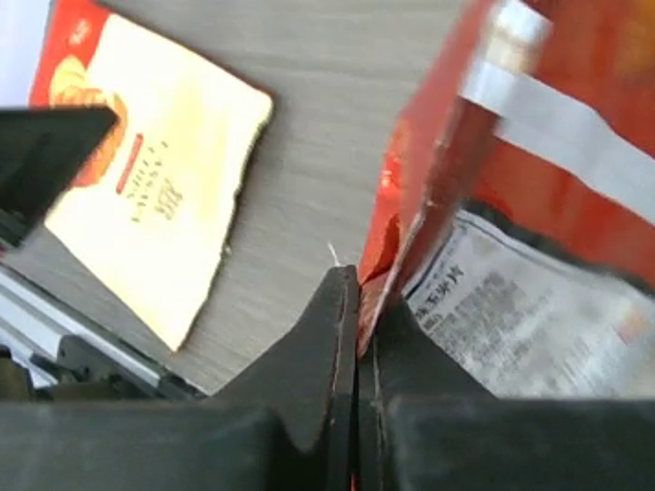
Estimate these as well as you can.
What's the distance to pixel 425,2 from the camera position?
38.6 centimetres.
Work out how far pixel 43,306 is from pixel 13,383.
19.9 centimetres.
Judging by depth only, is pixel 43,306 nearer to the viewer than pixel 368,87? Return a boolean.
False
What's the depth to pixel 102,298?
59.8 centimetres.
